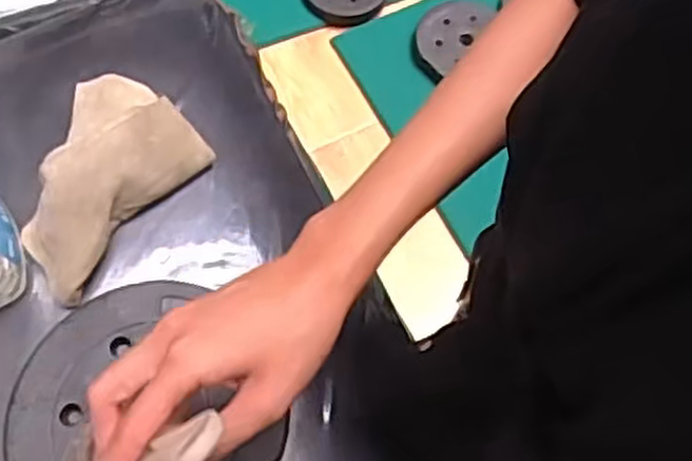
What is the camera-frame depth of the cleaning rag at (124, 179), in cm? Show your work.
Edges: (170, 101), (24, 250)
True span across the line of sight ≈ 15.5 cm
Span in the image = √((170 − 24)² + (250 − 101)²) = 209 px
Focal length ≈ 790 px
Depth = focal length × true span ÷ span in the image = 790 × 15.5 ÷ 209 = 58.6 cm
